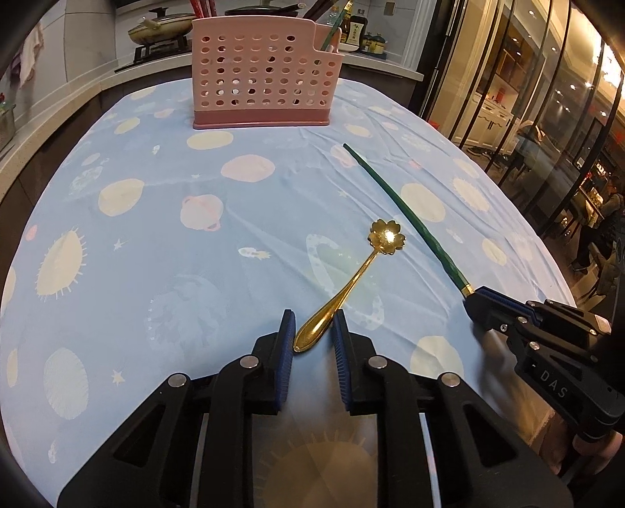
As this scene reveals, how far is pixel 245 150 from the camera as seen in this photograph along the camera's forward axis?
0.222 m

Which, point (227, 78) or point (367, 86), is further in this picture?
point (367, 86)

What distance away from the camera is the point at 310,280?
14.5 centimetres

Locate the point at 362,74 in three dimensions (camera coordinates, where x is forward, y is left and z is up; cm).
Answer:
(76.7, -20.2, 73.4)

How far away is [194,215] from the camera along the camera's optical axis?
16.1cm

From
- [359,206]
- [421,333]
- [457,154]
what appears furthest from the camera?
[457,154]

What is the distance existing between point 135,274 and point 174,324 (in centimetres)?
4.8

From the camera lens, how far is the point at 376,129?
1.037ft

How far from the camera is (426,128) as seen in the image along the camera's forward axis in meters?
0.389

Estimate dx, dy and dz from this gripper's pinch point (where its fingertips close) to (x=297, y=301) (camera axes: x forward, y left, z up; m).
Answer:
(0.004, 0.009, 0.008)

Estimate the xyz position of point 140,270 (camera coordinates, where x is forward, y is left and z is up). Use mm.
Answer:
(126, 112, -11)

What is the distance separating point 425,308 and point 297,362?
90mm

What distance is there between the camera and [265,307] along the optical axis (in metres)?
0.130

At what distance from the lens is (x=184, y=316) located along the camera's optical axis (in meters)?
0.117

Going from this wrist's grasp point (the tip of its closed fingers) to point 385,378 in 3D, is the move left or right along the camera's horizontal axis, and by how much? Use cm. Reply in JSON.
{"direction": "right", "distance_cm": 2.4}

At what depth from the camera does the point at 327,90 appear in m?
0.259

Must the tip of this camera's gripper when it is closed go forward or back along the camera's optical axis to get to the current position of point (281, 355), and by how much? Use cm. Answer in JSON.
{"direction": "back", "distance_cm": 4.4}

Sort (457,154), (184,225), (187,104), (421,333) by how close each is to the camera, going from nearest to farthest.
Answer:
1. (421,333)
2. (184,225)
3. (187,104)
4. (457,154)

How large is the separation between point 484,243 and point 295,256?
0.193 meters

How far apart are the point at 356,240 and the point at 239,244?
8.1 cm

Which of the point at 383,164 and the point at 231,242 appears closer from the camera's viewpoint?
the point at 231,242

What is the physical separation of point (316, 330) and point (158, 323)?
0.089 m

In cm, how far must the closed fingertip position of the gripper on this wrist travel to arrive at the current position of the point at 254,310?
3.2

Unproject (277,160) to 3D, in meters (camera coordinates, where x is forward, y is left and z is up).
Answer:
(0.218, 0.034, 0.090)

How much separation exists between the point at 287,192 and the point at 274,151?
6.8 cm

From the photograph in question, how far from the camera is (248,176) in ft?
0.645
